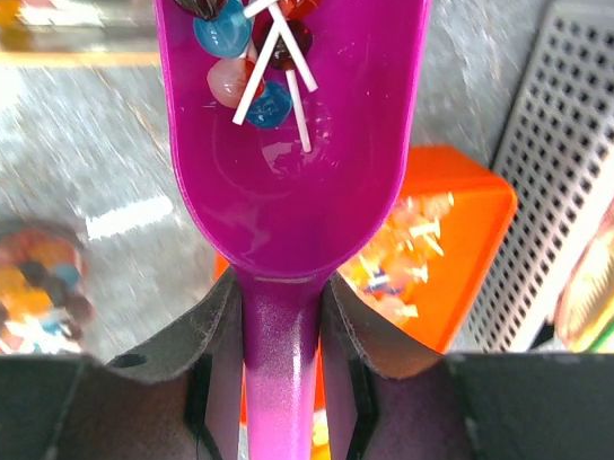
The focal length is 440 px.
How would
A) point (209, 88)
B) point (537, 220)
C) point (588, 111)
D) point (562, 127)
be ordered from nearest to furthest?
point (209, 88), point (588, 111), point (562, 127), point (537, 220)

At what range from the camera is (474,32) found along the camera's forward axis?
272 mm

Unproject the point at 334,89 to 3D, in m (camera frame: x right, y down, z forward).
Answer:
(0.008, -0.039, 0.122)

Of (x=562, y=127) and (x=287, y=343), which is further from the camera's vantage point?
(x=562, y=127)

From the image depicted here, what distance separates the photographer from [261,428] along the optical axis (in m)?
0.14

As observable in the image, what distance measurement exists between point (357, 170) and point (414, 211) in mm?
215

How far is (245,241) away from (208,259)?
17.3 centimetres

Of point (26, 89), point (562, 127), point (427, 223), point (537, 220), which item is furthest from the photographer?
point (427, 223)

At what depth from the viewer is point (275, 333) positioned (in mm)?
125

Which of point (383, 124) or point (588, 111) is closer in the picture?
point (383, 124)

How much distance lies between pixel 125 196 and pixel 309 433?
0.16m

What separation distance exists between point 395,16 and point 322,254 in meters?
0.06

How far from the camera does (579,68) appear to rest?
0.25m

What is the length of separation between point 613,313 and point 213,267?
0.28 m

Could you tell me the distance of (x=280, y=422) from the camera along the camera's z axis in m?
0.14

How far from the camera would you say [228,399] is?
0.09 meters

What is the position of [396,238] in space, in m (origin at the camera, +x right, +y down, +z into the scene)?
(0.068, 0.006, 0.337)

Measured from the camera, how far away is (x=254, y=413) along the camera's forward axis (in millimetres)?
139

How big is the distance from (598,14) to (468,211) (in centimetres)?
14.3

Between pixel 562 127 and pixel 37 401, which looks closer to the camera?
pixel 37 401

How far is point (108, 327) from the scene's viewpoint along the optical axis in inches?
11.12

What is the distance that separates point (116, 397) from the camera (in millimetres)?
41

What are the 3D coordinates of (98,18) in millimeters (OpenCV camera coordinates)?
(-90, -91, 183)
